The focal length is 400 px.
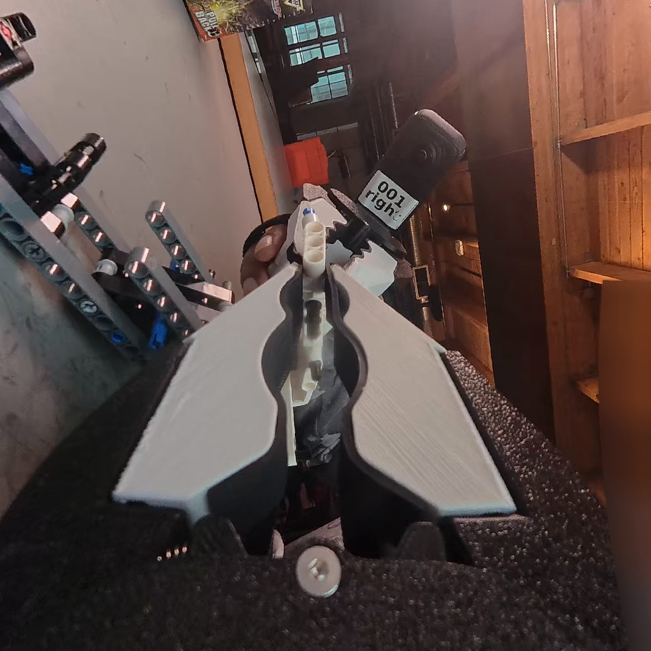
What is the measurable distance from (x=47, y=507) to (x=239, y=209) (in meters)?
0.50

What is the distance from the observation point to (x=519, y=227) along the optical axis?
4043 mm

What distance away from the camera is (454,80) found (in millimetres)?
4264

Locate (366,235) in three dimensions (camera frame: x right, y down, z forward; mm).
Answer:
(27, -63, 276)

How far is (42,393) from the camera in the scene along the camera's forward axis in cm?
12.5

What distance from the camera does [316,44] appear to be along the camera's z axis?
4.55 m

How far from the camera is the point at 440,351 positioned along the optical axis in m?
0.10

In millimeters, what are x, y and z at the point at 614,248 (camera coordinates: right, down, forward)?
(2663, -728, 3787)

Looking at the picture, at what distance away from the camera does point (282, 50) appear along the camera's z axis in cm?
434.1

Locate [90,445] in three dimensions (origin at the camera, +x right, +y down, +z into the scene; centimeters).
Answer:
(-4.2, 2.1, 7.2)

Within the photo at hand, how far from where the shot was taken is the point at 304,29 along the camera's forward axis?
4.50 m

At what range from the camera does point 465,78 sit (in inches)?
155.89

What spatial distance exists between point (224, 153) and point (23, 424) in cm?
45.5

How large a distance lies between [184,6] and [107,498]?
21.81 inches

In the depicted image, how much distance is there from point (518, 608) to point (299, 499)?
53.1 cm

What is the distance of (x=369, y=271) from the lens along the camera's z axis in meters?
0.21
